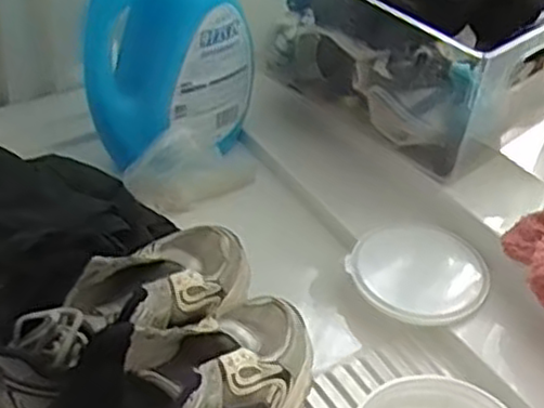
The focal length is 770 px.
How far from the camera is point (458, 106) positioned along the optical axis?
68.9 cm

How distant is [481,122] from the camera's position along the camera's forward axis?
0.71 metres

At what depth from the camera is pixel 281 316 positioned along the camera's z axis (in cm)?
58.0

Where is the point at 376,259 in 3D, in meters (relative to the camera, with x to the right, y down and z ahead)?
(0.096, 0.051, 0.696)

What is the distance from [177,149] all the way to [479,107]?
28.5cm

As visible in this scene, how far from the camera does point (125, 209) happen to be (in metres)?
0.71

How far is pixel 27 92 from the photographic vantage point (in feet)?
2.96

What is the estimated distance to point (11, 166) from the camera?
2.312ft

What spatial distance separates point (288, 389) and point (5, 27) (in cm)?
49.2

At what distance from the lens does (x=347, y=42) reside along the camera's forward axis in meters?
0.78

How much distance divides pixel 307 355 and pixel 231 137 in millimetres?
315

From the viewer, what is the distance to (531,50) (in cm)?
69.5

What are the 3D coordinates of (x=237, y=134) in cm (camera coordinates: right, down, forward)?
(-3.4, -7.2, 83.8)

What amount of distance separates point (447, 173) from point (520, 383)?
0.21m

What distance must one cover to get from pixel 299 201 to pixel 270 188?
0.04m

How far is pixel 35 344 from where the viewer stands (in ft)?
1.75

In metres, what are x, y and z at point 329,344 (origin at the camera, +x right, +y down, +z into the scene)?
(0.050, 0.120, 0.644)
